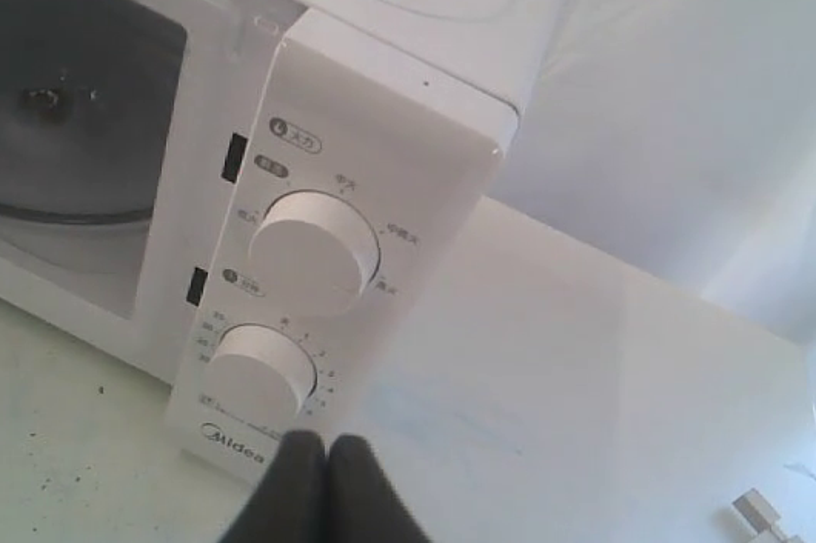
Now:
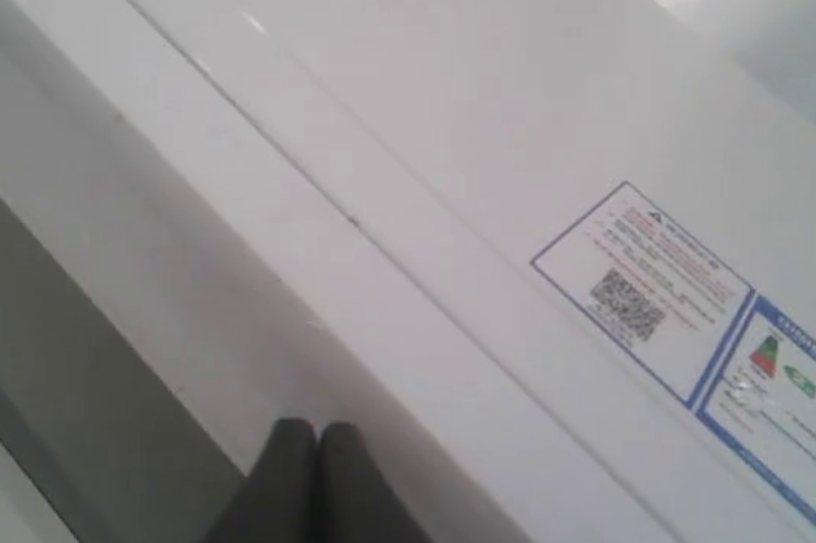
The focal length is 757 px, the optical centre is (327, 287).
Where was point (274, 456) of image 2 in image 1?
on the gripper
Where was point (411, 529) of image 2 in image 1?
on the gripper
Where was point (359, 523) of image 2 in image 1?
on the gripper
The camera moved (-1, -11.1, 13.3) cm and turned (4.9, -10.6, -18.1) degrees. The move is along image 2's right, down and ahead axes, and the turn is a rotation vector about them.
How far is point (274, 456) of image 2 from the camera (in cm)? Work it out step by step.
Match in image 1: it moves with the camera, so can't triangulate
Depth by eye ≈ 10.5 cm
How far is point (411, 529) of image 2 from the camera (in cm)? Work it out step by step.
Match in image 1: it moves with the camera, so can't triangulate
Depth by eye ≈ 8.8 cm
